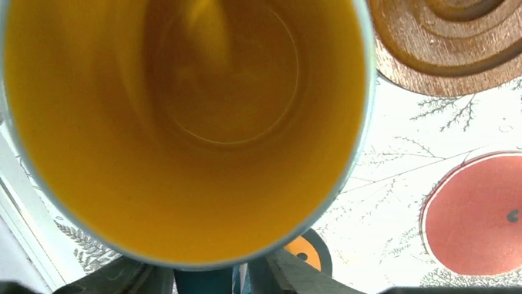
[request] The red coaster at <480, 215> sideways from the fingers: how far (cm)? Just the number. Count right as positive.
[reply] +16.7
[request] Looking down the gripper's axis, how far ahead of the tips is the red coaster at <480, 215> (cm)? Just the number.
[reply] 3.7
